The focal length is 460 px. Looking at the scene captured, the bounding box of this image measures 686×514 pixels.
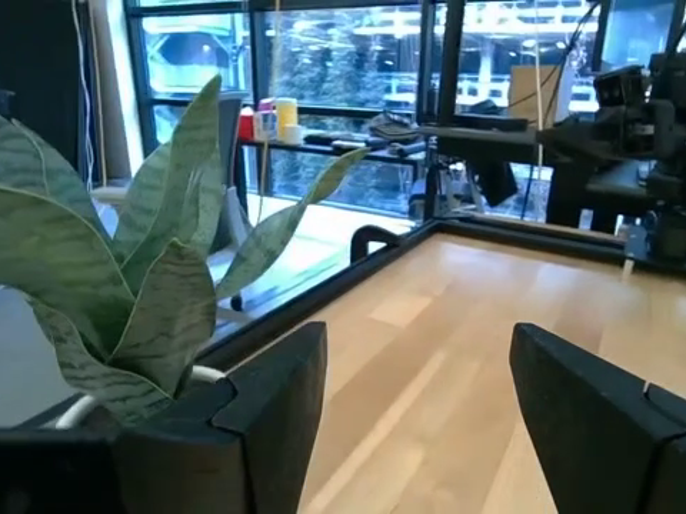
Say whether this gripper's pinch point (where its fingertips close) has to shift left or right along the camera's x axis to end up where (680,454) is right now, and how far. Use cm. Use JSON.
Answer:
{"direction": "right", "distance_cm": 2.1}

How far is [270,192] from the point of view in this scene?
12.378ft

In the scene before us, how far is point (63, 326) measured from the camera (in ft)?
0.618

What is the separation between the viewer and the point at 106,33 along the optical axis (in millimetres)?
3572

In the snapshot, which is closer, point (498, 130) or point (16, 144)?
point (16, 144)

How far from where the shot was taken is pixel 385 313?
514mm

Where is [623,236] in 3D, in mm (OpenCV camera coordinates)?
(465, -35, 728)

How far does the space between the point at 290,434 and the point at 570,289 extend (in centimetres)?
58.7

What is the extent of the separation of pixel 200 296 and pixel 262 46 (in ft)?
12.936

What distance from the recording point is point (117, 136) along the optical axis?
3.744 m

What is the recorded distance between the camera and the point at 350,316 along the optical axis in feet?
1.658

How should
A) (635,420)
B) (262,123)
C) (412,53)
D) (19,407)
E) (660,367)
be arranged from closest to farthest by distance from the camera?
(635,420), (660,367), (19,407), (262,123), (412,53)

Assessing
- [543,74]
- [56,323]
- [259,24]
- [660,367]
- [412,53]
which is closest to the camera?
[56,323]

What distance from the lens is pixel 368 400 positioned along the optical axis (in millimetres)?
370

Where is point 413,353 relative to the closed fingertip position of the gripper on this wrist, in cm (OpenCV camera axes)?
(4.9, 7.2, 32.9)

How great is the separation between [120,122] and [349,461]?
13.155 ft

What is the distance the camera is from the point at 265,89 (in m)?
3.802

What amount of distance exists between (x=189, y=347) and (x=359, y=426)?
169 mm

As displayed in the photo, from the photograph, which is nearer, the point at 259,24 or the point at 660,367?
the point at 660,367

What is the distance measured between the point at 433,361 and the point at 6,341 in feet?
6.952

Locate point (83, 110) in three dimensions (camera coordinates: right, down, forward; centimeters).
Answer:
(-178.3, -101.2, 334.0)

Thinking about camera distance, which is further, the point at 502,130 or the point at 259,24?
the point at 259,24

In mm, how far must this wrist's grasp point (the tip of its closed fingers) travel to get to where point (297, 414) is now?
40

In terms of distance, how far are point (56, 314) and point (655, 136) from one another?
579 millimetres

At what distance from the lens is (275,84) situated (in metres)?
3.745

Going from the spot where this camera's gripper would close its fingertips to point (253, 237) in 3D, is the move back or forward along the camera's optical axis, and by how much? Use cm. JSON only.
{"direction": "forward", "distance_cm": 12.8}

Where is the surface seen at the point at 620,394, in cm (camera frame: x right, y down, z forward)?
(4.2, 2.1, 6.6)
